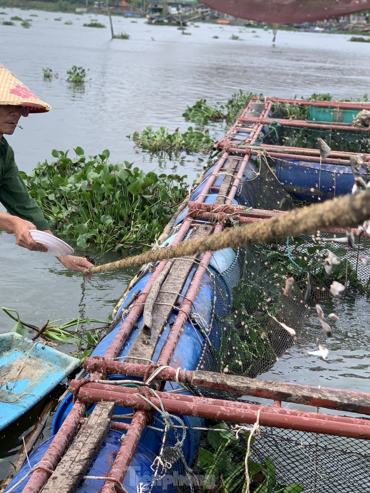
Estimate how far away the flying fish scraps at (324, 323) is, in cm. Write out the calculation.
Edge pixels: (315, 304), (330, 337)
Physical span: about 15.2 cm
Span in the image = sqrt((330 - 315)^2 + (337 - 304)^2) = 36 px
Focal length: about 600 px
Distance = focal length * physical span / span in the image = 600 * 15.2 / 36 = 253.3 cm
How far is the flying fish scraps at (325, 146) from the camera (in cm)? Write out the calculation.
Edge pixels: (320, 137), (324, 158)
Physical span: about 10.1 cm
Span in the image = sqrt((324 - 320)^2 + (158 - 137)^2) = 21 px
Distance = focal length * physical span / span in the image = 600 * 10.1 / 21 = 288.6 cm
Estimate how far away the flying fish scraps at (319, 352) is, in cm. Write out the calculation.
Edge pixels: (306, 351), (326, 358)
Physical span: about 8.6 cm
Span in the image = sqrt((326 - 306)^2 + (358 - 351)^2) = 21 px
Distance = focal length * physical span / span in the image = 600 * 8.6 / 21 = 245.7 cm
